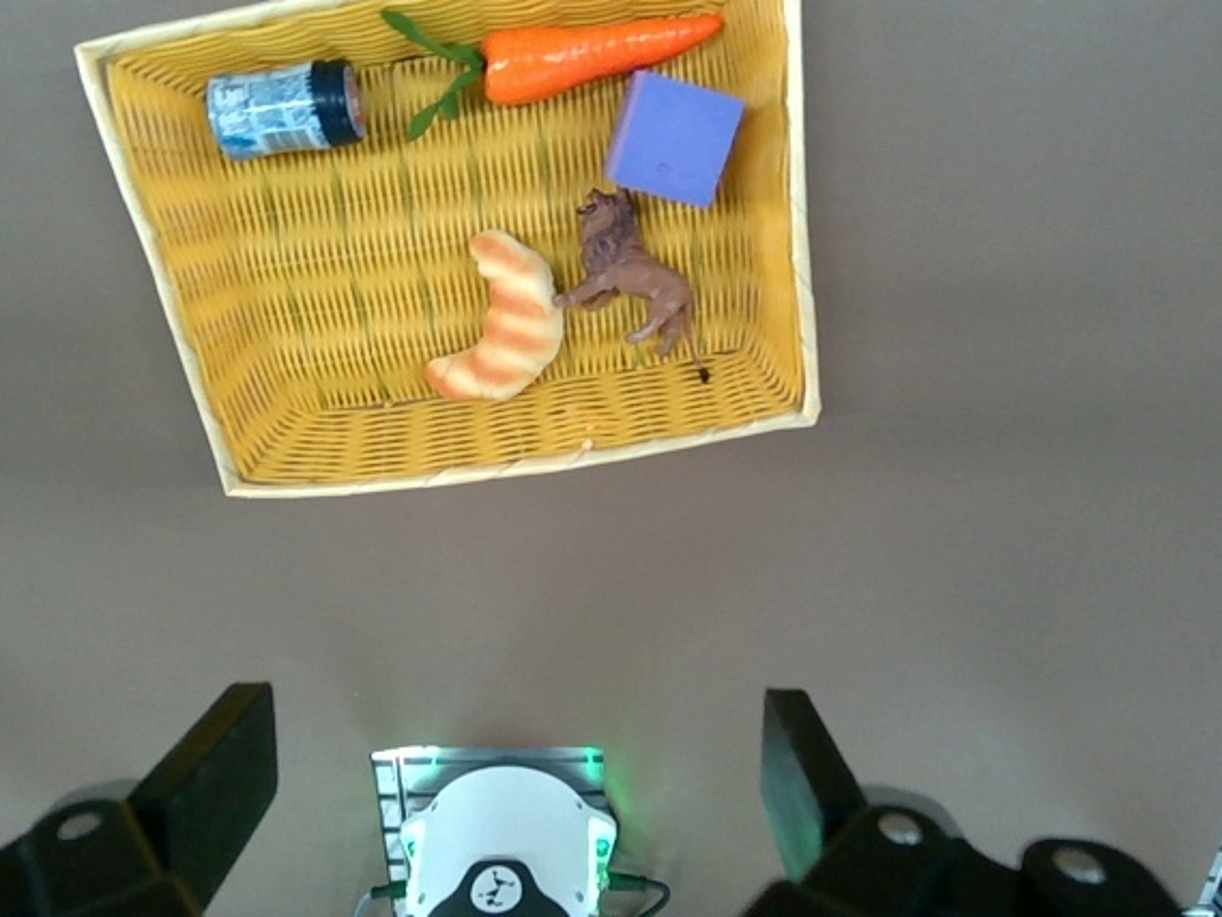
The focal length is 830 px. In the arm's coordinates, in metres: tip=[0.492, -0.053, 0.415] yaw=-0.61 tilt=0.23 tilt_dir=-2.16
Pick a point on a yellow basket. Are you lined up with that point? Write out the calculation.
Yellow basket: at (157, 273)
Spot straight below the gripper: (556, 293)
Offset right in the picture ≈ -0.235 m
Offset up in the picture ≈ 0.021 m
Picture right, in the arm's axes = (cos(yaw), sin(yaw)) = (cos(-0.61), sin(-0.61)) = (0.820, -0.573)
Picture up, in the arm's axes = (-sin(yaw), cos(yaw)) = (0.573, 0.820)
Move = offset right · picture right + offset up · picture up = -0.235 · (0.820, -0.573) + 0.021 · (0.573, 0.820) = (-0.181, 0.152) m
Goal = tip + move = (0.492, -0.053) + (-0.181, 0.152) = (0.311, 0.099) m
Length of the move = √((-0.181)² + 0.152²) = 0.236 m
Lined up (within 0.02 m)? 0.236 ≥ 0.02, so no
